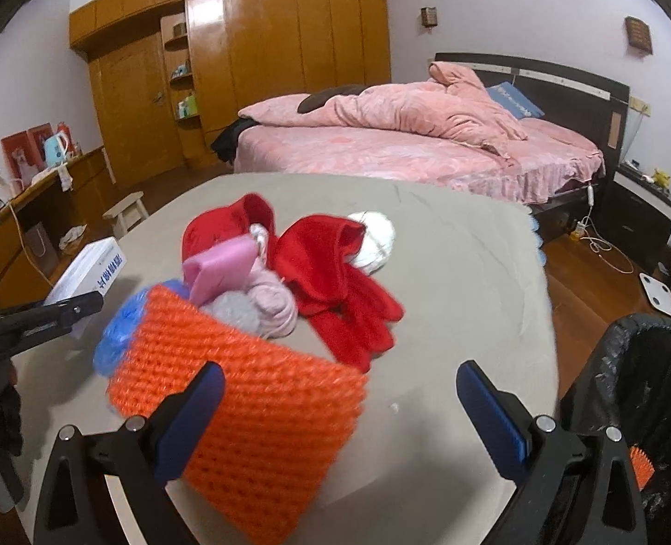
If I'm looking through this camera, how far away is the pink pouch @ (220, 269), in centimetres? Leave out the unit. 15.1
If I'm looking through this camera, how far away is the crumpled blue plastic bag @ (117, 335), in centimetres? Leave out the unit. 15.6
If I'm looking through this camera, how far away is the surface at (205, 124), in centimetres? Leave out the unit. 244.6
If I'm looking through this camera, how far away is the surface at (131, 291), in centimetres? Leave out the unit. 25.4
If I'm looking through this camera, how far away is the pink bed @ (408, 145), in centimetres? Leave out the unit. 80.1
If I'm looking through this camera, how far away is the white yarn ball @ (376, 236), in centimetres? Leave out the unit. 22.1
